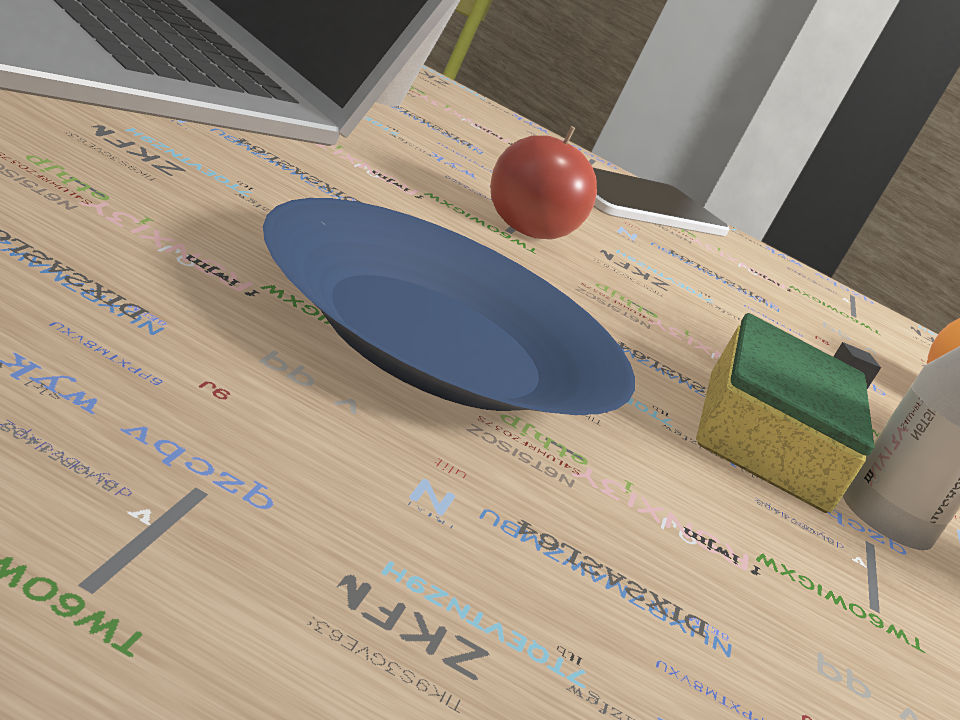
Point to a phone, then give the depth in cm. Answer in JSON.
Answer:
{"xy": [653, 204], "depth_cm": 90.5}

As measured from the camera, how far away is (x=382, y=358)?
1.569 feet

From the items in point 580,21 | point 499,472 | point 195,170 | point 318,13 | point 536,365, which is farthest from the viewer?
point 580,21

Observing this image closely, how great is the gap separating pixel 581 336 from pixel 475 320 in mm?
48

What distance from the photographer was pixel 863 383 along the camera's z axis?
2.051 ft

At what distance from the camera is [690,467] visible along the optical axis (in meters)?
0.54

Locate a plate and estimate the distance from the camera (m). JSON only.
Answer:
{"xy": [447, 310], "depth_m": 0.567}

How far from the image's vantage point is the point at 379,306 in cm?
53.7

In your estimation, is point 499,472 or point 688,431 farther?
point 688,431

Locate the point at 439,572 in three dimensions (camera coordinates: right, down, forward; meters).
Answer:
(-0.012, 0.065, 0.387)

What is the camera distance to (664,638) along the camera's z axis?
0.41m

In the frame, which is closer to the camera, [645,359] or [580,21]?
[645,359]

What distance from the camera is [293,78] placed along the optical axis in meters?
0.75

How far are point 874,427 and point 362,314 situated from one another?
328mm

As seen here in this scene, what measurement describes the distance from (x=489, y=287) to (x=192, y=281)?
15.5cm

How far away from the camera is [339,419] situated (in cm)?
44.4

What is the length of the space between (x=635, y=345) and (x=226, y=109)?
9.60 inches

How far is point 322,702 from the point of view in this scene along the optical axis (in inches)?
12.35

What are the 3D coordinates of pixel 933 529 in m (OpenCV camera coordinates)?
(0.203, 0.076, 0.569)
